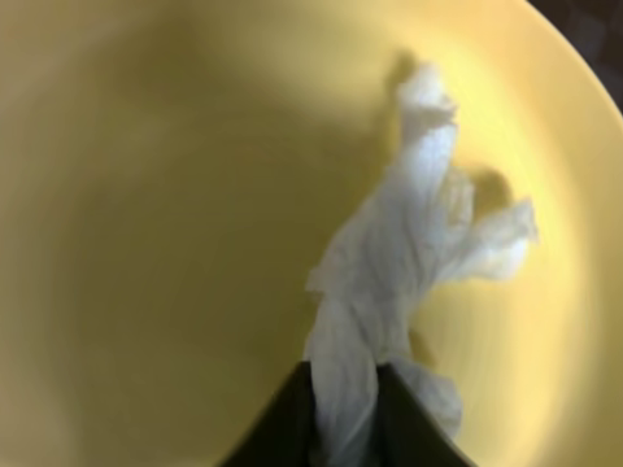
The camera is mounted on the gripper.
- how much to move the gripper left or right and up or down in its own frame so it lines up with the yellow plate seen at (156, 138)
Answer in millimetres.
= left 46, up 47
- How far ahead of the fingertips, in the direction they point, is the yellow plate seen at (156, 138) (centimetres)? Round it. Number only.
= 4
